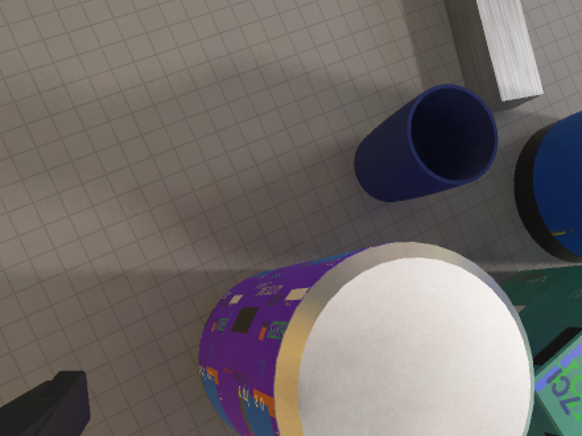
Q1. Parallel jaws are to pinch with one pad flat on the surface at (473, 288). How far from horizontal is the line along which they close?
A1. 90°.

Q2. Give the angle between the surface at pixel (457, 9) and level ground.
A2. 90°.

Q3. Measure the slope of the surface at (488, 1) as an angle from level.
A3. 0°.

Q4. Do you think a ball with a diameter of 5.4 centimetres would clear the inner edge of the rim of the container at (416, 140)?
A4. No.

